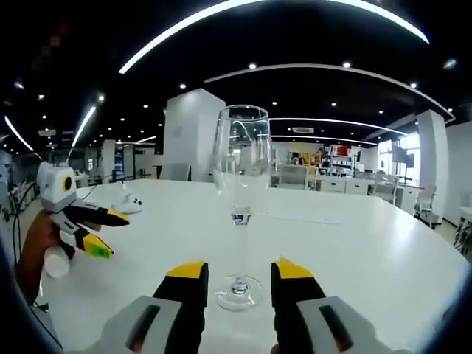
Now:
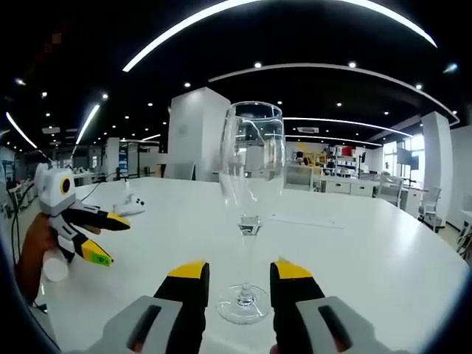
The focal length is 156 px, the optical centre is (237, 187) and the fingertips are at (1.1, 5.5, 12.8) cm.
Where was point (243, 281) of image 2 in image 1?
[237, 271]
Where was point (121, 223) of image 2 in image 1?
[120, 218]
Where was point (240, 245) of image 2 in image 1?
[233, 237]
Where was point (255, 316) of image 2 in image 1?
[249, 303]
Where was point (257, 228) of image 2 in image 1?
[247, 217]
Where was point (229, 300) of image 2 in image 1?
[225, 290]
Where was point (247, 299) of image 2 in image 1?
[241, 288]
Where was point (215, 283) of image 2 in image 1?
[212, 277]
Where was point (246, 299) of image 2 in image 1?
[240, 288]
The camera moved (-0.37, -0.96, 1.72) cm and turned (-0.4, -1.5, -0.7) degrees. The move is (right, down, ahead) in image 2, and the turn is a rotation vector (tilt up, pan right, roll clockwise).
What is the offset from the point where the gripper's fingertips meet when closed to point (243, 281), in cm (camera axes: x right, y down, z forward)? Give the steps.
Same point in image 1: (237, 271)
Lens distortion: too large to triangulate
Depth by eye ≈ 21.8 cm
Right of the camera ≈ 0.8 cm
Down from the camera ≈ 15.0 cm
From the fingertips = (right, down, depth) - fingertips = (0.8, 15.0, 21.8) - (1.1, 5.5, 12.8) = (-0.3, 9.5, 9.0) cm
Between the fingers? no
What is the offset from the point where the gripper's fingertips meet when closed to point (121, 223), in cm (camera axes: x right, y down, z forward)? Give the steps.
Same point in image 1: (120, 218)
Lens distortion: too large to triangulate
Depth by eye ≈ 23.4 cm
Right of the camera ≈ -22.5 cm
Down from the camera ≈ 6.9 cm
From the fingertips = (right, down, depth) - fingertips = (-22.5, 6.9, 23.4) - (1.1, 5.5, 12.8) = (-23.6, 1.4, 10.6) cm
Between the fingers? no
